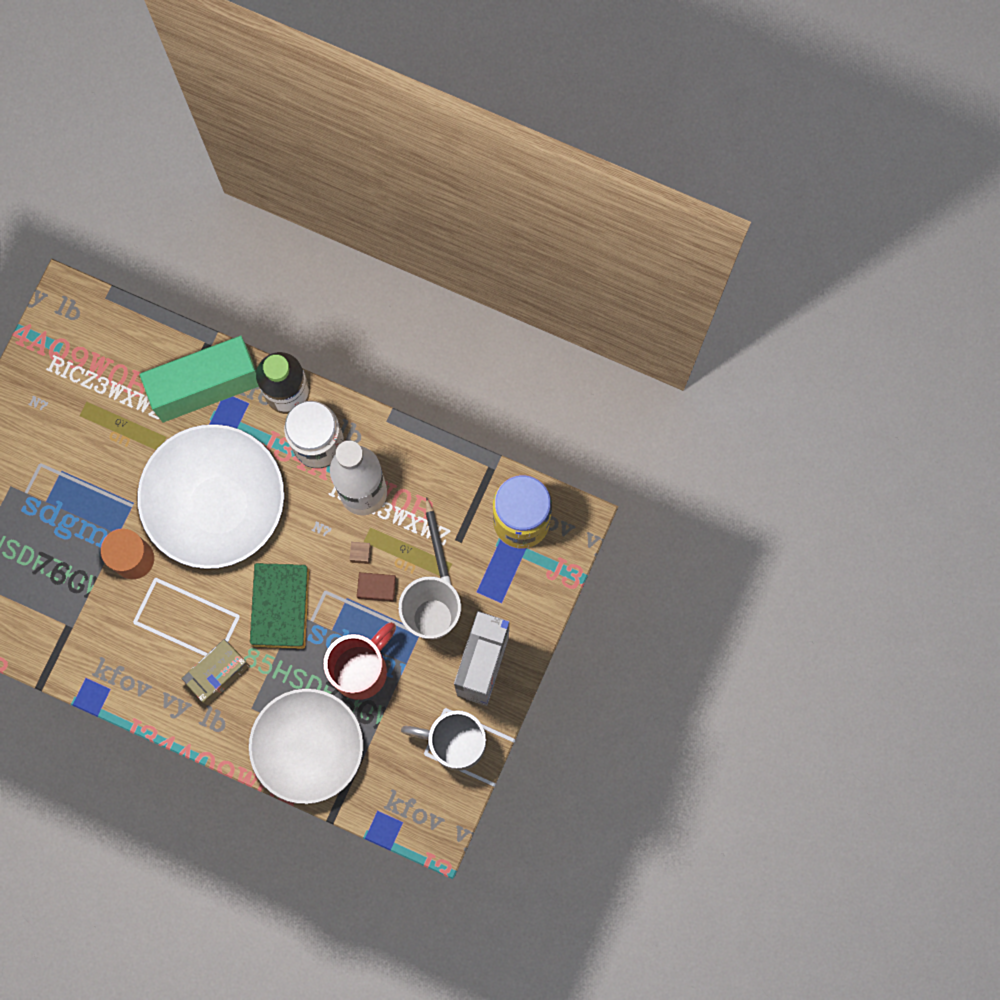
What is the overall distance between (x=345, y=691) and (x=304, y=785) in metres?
0.151

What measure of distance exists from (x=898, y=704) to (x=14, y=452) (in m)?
1.404

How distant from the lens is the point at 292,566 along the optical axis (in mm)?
2327

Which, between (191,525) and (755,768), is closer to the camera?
(191,525)

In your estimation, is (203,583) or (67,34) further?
(67,34)

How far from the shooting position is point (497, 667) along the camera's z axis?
225.6 cm

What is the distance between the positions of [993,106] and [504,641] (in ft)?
4.809

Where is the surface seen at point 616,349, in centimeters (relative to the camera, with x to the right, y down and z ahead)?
(18.3, -23.7, 296.8)

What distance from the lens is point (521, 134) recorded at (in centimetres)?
229.6

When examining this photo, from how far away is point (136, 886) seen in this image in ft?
9.464

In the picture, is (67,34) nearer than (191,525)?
No

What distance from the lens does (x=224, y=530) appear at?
2361 millimetres

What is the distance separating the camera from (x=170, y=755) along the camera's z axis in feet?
9.585

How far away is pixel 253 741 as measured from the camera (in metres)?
2.280

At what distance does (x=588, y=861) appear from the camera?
9.489 ft

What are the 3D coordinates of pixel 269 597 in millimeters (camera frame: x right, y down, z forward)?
(-283, 120, 2320)

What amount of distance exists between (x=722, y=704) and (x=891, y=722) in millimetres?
263
